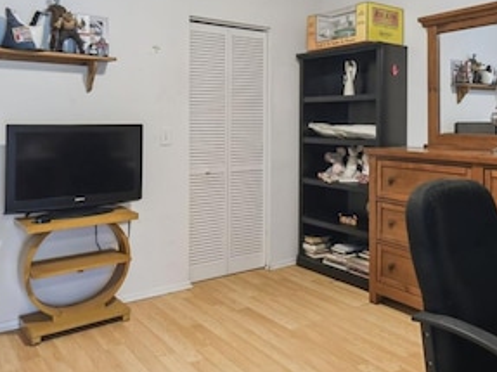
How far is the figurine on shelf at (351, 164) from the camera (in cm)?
405.9
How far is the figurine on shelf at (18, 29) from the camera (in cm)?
285.2
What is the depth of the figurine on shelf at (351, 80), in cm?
403.1
